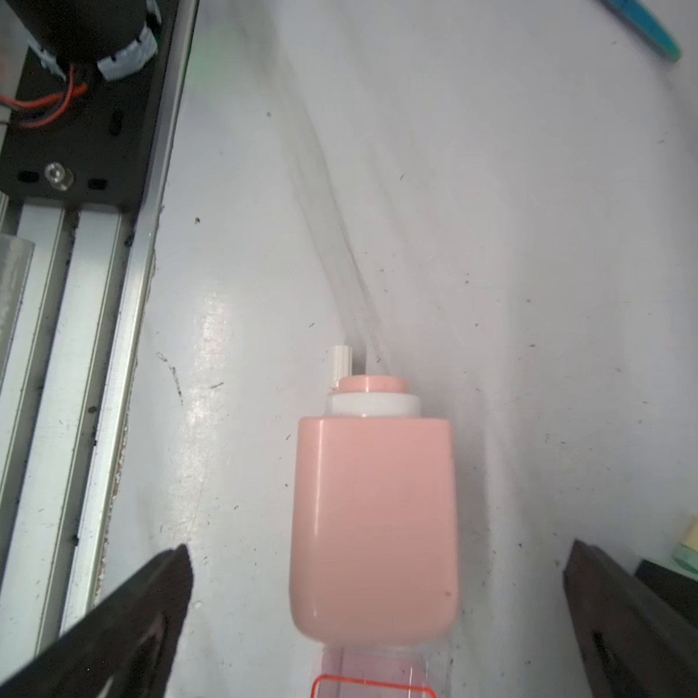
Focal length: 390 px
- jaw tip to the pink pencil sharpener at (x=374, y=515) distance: 1.0in.
